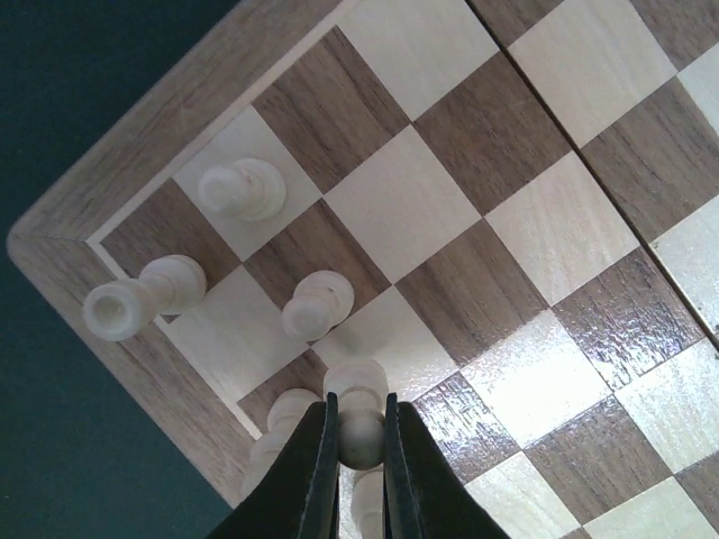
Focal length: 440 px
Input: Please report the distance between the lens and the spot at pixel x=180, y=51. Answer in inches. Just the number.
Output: 5.4
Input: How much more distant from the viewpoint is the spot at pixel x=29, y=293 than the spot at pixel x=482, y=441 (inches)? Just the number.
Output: 1.2
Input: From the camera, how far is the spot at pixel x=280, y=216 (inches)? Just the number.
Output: 4.7
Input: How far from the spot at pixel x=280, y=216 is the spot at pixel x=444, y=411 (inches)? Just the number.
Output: 2.8
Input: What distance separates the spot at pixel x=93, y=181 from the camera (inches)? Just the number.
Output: 4.8
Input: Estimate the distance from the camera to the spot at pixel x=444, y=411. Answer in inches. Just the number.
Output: 5.0
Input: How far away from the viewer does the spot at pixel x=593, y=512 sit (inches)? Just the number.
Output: 5.0
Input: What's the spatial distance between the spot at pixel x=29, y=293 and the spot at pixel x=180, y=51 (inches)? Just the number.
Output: 4.0
